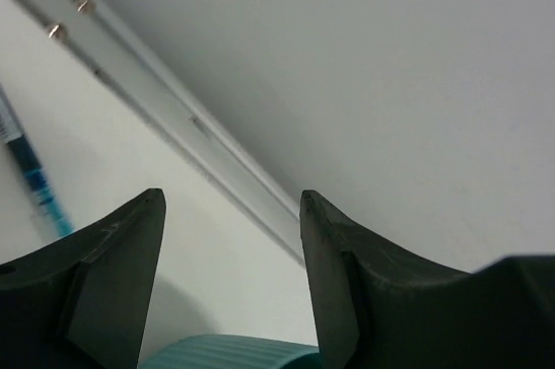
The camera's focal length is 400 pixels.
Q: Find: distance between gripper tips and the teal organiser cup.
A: 8.1 cm
